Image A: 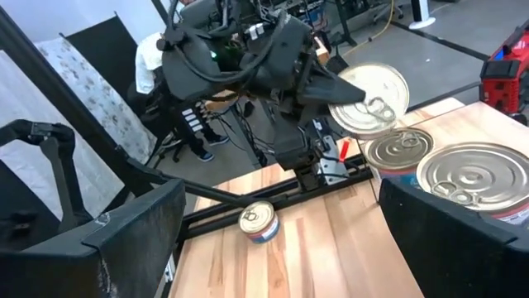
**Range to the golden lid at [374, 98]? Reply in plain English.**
From where the picture was taken, the golden lid at [374, 98] is about 1.0 feet away.

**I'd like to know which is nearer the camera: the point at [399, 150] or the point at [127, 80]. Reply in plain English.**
Of the point at [399, 150] and the point at [127, 80], the one in front from the camera's view is the point at [399, 150].

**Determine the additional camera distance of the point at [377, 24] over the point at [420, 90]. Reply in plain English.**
Depth-wise, the point at [377, 24] exceeds the point at [420, 90] by 5.9 feet.

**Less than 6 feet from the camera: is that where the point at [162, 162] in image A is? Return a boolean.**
false

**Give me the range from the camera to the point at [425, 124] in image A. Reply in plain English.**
From the look of it, the point at [425, 124] in image A is 1.4 feet from the camera.

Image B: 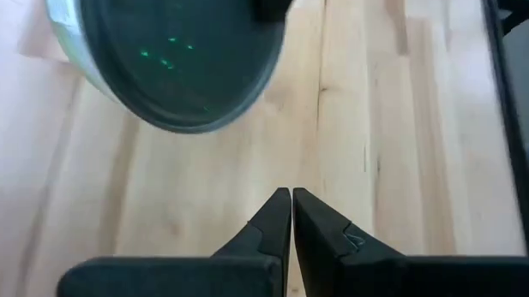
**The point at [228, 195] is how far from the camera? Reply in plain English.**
The camera sees the point at [228, 195] at a depth of 0.6 feet.

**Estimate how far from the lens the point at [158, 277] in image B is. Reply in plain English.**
The estimated depth of the point at [158, 277] in image B from the camera is 0.1 feet.

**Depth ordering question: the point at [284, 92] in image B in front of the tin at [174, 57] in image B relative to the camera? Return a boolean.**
false

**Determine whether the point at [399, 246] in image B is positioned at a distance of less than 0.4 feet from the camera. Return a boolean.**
false

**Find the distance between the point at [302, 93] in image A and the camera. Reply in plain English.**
The distance between the lens and the point at [302, 93] in image A is 1.0 feet.

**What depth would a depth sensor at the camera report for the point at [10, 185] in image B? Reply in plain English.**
The distance from the camera to the point at [10, 185] in image B is 0.6 feet.

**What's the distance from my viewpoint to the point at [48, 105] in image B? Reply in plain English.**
The point at [48, 105] in image B is at a depth of 0.6 feet.

